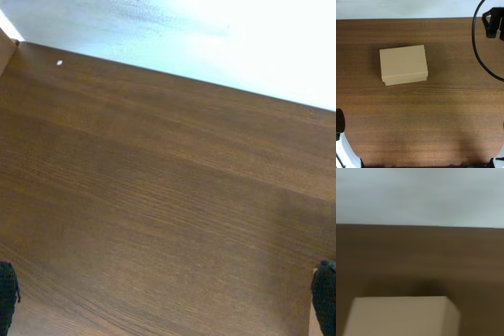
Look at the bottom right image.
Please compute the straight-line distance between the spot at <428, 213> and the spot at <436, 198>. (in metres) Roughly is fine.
approx. 0.07 m

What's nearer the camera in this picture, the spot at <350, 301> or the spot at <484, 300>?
the spot at <484, 300>

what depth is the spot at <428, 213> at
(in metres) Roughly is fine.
approx. 0.73 m

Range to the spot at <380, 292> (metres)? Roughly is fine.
approx. 0.73 m

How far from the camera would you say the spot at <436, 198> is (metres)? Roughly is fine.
approx. 0.66 m

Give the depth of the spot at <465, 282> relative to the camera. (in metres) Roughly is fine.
approx. 0.64 m

